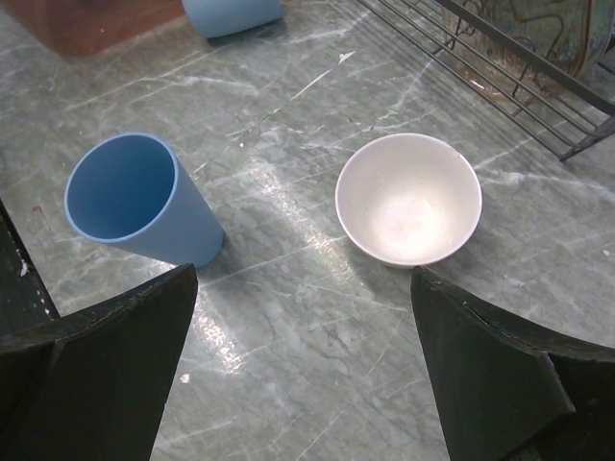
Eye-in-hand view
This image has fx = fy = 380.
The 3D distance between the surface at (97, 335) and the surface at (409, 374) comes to 28.6 centimeters.
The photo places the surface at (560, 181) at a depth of 35.9 centimeters.
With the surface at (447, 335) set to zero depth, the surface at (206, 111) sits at 33.3 centimeters.
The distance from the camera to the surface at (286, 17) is 47.7 centimeters.
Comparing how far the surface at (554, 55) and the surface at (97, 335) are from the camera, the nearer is the surface at (97, 335).
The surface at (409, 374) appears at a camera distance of 31.9 centimeters.
